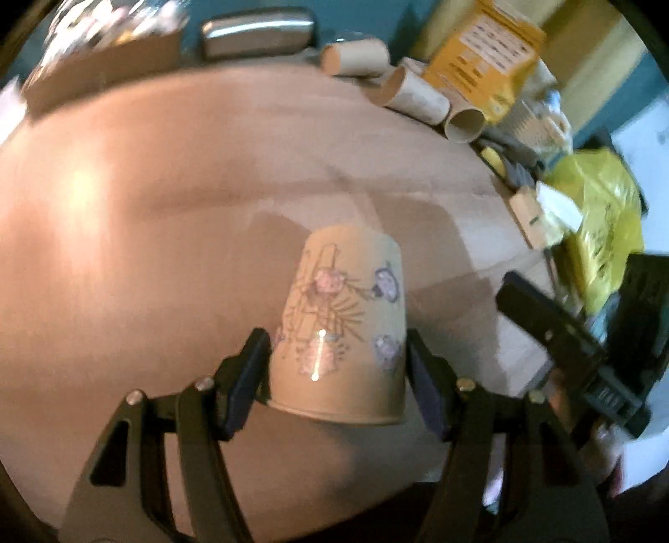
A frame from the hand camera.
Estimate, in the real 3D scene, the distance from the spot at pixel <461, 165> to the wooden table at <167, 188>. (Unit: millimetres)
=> About 352 mm
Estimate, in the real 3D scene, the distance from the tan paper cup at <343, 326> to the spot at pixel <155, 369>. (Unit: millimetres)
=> About 121 mm
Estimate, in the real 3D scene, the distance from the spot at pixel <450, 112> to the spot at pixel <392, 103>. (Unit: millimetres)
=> About 87 mm
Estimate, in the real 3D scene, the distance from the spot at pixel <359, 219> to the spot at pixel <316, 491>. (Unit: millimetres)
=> About 211 mm
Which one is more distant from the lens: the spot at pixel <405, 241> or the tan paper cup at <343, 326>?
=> The spot at pixel <405, 241>
